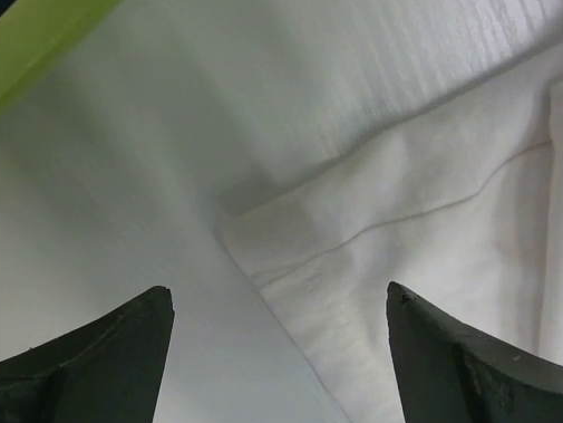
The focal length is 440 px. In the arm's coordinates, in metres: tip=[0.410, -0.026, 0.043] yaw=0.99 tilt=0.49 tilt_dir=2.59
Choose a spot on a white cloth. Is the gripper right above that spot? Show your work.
White cloth: at (436, 209)
Spot straight below the gripper: (278, 265)
Offset right in the image ≈ 0.058 m
Offset up in the image ≈ 0.024 m
Image right, in the arm's axes = (cos(yaw), sin(yaw)) = (cos(0.99), sin(0.99)) = (0.549, 0.836)
Image up, in the arm's axes = (-sin(yaw), cos(yaw)) = (-0.836, 0.549)
Move = offset right × image right + offset up × image up = 0.058 × (0.549, 0.836) + 0.024 × (-0.836, 0.549) = (0.012, 0.062) m
Target = tip + move = (0.410, -0.026) + (0.012, 0.062) = (0.422, 0.036) m
Length of the move = √(0.012² + 0.062²) = 0.063 m
Lined up (within 0.02 m)? 0.063 ≥ 0.02, so no
